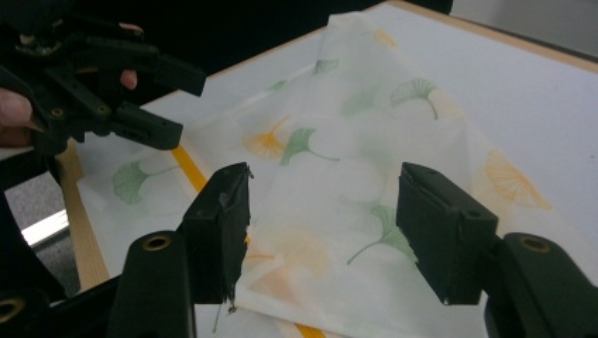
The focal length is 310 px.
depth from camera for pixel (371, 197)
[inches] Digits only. 9.9
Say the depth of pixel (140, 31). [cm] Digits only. 25.6
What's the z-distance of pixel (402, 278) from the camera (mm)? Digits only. 206
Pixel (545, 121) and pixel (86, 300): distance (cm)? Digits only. 36.9
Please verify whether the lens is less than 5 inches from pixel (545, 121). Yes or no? no
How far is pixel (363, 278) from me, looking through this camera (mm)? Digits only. 209
